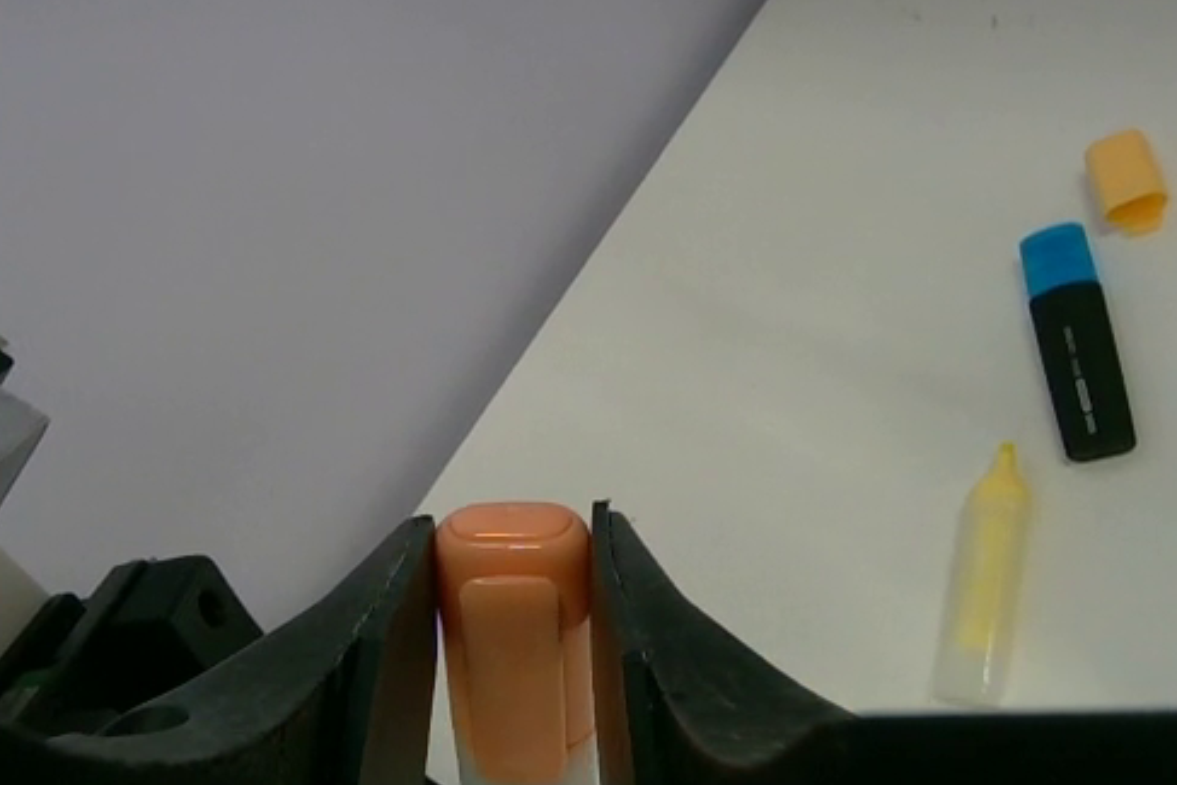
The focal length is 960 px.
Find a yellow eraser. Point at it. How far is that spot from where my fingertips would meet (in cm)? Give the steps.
Where the fingertips would meet: pixel (515, 541), depth ≈ 14.9 cm
Yellow eraser: pixel (1120, 163), depth ≈ 39.1 cm
Ahead = object depth − fingertip depth = 39.1 − 14.9 = 24.2 cm
Right of the fingertips ≈ 24.2 cm
Down from the fingertips ≈ -12.5 cm
Straight-line distance = √(ahead² + right² + down²) = √(24.2² + 24.2² + (-12.5)²) = 36.4 cm
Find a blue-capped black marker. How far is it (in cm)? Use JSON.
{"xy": [1067, 303], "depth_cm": 37.9}
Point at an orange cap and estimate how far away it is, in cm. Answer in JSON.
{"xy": [513, 561], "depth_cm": 13.2}
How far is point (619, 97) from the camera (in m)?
0.63
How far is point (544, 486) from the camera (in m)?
0.55
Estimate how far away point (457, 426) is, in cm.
64.9
